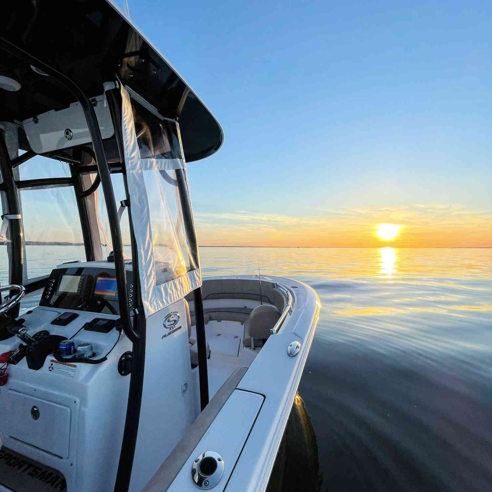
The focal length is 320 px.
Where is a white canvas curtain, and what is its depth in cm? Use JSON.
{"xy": [156, 216], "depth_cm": 171.9}
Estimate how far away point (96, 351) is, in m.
1.603
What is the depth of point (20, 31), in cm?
130.5
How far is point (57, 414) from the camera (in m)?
1.494
